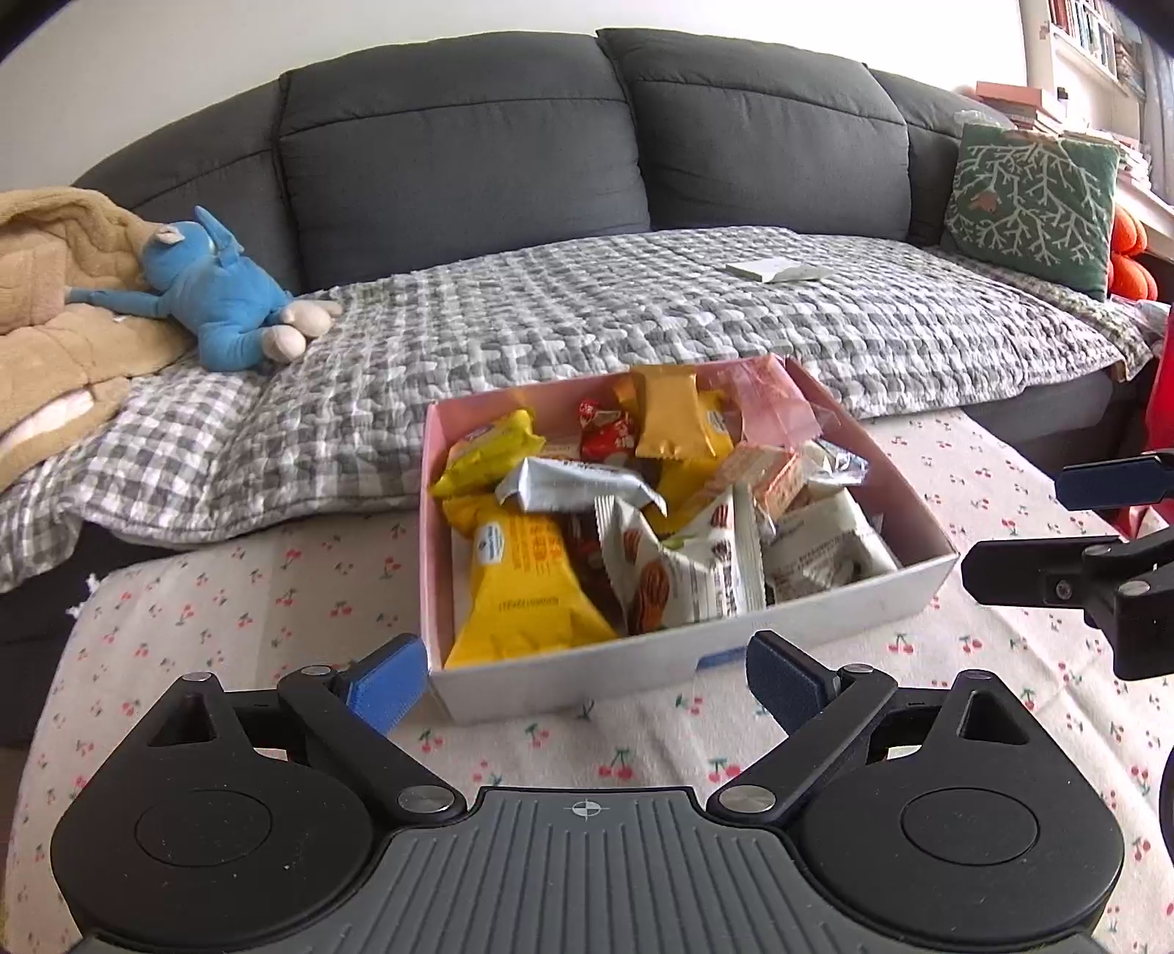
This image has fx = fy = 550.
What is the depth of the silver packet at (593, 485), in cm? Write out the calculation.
True size ≈ 7.2 cm
Edges: (497, 485), (649, 486)
Size in pixels = √((649 - 497)² + (486 - 485)²) = 152 px
Distance = focal length × true size / size in pixels = 550 × 7.2 / 152 = 26.1 cm
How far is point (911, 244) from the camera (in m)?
0.898
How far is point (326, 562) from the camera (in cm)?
32.6
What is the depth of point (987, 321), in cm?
46.2
